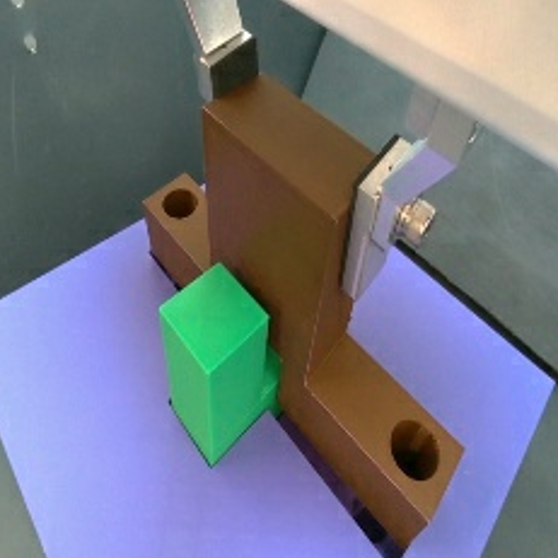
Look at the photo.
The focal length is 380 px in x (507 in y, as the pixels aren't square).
(1) Is the point at <27, 201> out past 5 in from the camera?
1. No
2. Yes
Solution: 2
(2) what depth is the green block at <216, 353> at
1. 5.3 in
2. 11.5 in
Solution: 1
(3) How far does the green block at <216, 353> sit from the point at <262, 513>?
1. 9.5 in
2. 1.2 in
3. 2.4 in
4. 4.8 in
Solution: 3
(4) which one is more distant the point at <259, 216> or the point at <218, 218>
1. the point at <218, 218>
2. the point at <259, 216>
Solution: 1
(5) distance camera the point at <262, 513>
1. 6.2 in
2. 21.1 in
3. 38.9 in
4. 11.4 in
Solution: 1
